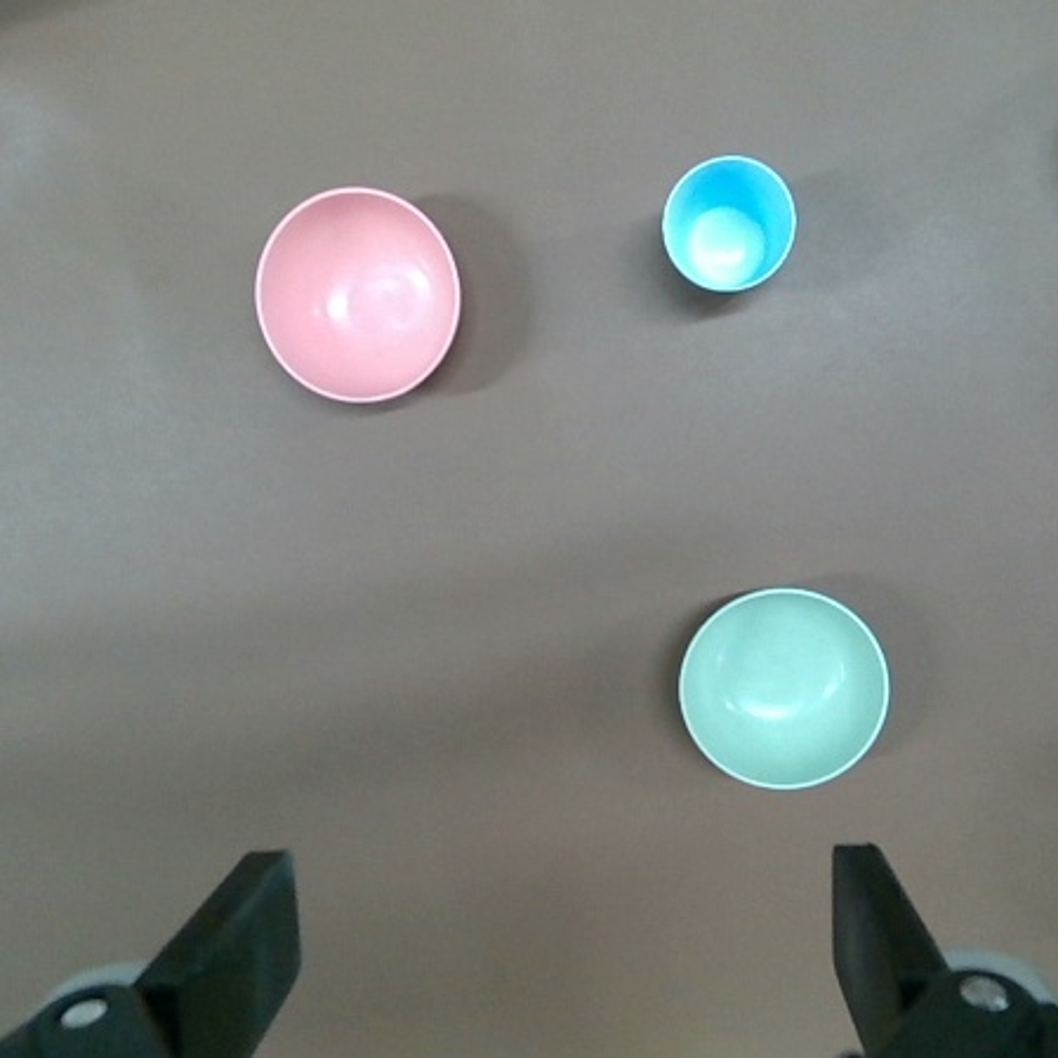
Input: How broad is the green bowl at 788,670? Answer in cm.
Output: 13.8 centimetres
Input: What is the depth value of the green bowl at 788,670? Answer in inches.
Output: 25.1 inches
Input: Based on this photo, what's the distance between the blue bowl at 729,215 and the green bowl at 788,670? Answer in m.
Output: 0.310 metres
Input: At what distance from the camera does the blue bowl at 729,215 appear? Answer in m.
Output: 0.597 metres
